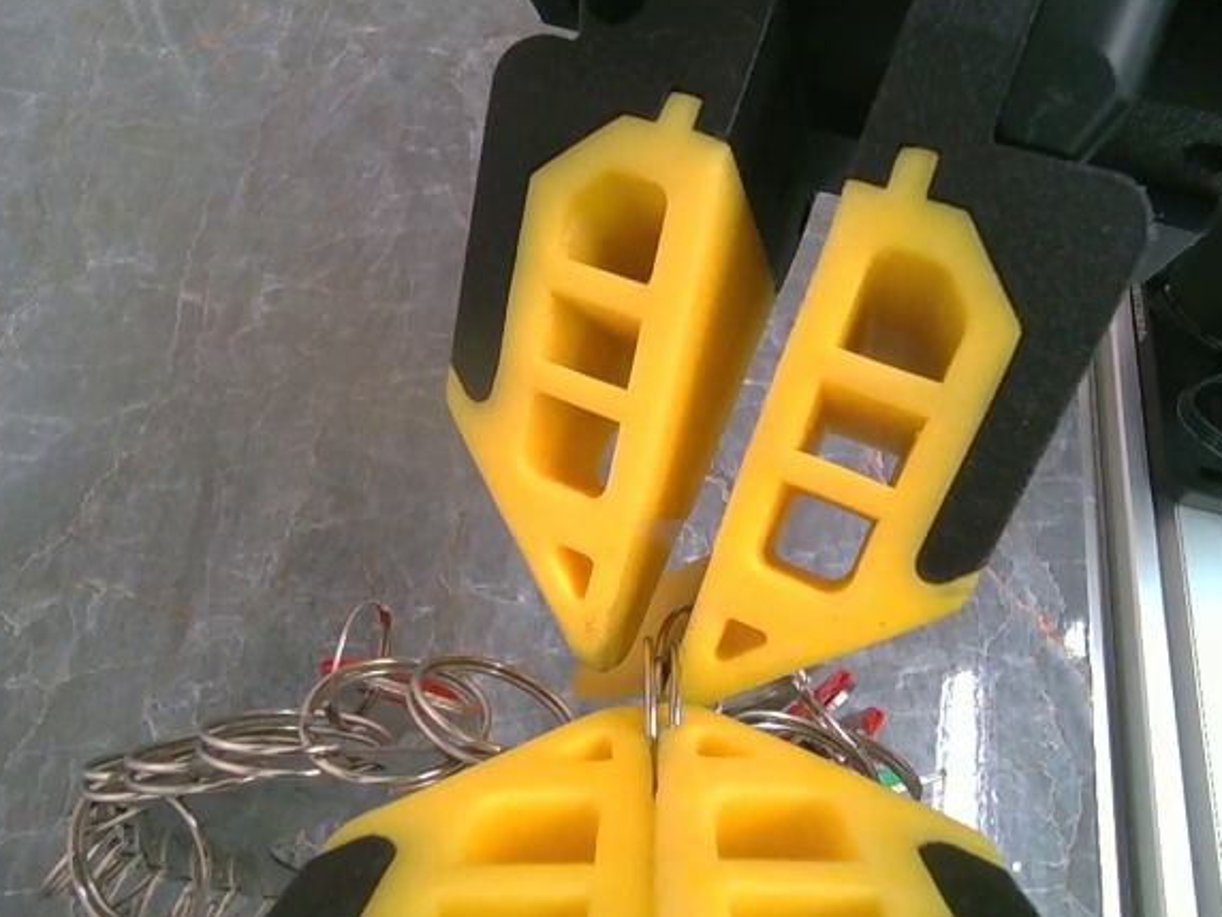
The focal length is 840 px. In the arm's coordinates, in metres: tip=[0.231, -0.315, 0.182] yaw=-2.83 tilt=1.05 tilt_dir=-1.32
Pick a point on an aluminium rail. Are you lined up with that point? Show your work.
Aluminium rail: pixel (1210, 627)
Spot straight below the gripper: (601, 900)
Gap right in the image ≈ 0.211 m
Gap up in the image ≈ 0.084 m
Image right, in the arm's axes = (cos(yaw), sin(yaw)) = (cos(-2.83), sin(-2.83)) = (-0.952, -0.307)
Image up, in the arm's axes = (-sin(yaw), cos(yaw)) = (0.307, -0.952)
Move = gap right × image right + gap up × image up = 0.211 × (-0.952, -0.307) + 0.084 × (0.307, -0.952) = (-0.175, -0.145) m
Goal = tip + move = (0.231, -0.315) + (-0.175, -0.145) = (0.056, -0.460) m
Distance to move = √((-0.175)² + (-0.145)²) = 0.227 m
Lined up (within 0.02 m)? 0.227 ≥ 0.02, so no
